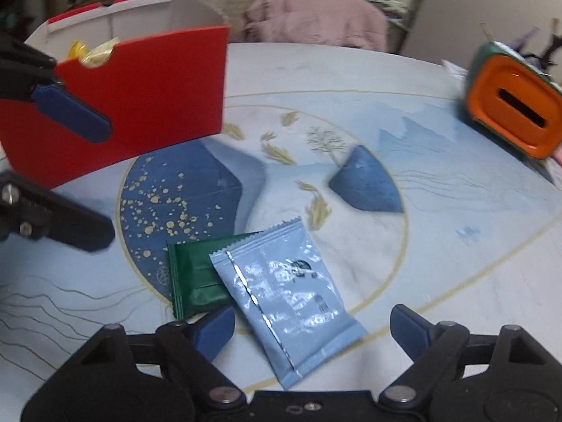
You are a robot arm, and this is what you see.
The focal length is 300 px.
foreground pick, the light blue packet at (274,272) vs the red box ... the light blue packet
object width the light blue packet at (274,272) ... 5.3 cm
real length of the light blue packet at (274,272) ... 8.2 cm
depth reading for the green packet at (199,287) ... 16.4 cm
